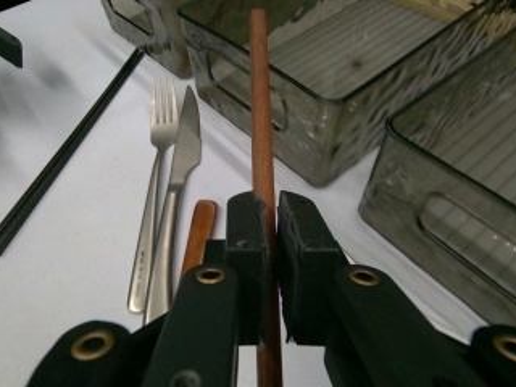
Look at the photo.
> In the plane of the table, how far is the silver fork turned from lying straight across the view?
84 degrees
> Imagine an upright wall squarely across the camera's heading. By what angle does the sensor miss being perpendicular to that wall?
36 degrees
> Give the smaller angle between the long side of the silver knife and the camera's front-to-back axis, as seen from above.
4 degrees
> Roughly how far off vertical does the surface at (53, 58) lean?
90 degrees
